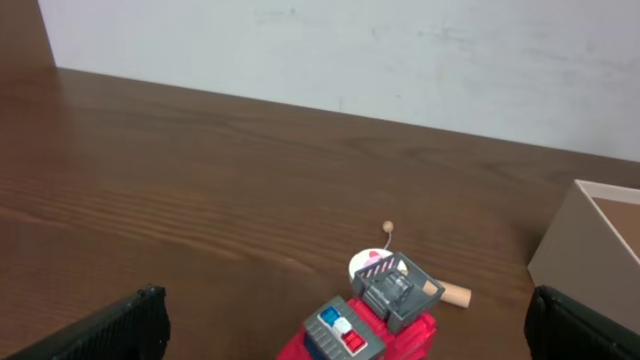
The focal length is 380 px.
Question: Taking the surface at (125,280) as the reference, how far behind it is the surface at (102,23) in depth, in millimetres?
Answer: Depth difference is 309 millimeters.

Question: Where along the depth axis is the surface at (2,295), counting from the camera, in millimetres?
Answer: 283 millimeters or so.

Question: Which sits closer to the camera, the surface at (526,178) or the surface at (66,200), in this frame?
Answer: The surface at (66,200) is closer.

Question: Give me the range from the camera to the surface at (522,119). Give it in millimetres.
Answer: Estimated at 572 millimeters.

